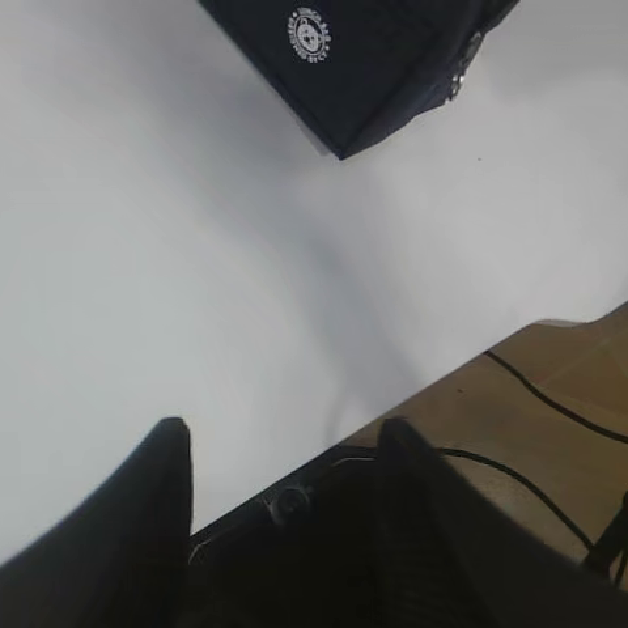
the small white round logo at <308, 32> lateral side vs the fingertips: right
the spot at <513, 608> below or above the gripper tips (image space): below
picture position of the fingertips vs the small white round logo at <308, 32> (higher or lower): lower
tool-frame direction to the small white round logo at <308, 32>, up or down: up
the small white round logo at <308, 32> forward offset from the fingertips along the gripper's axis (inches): 14.1
